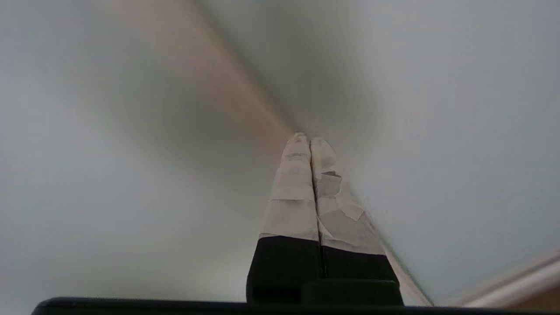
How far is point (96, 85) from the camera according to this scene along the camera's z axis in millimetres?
228

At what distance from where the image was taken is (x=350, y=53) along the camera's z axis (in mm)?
243

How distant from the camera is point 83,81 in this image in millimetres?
227
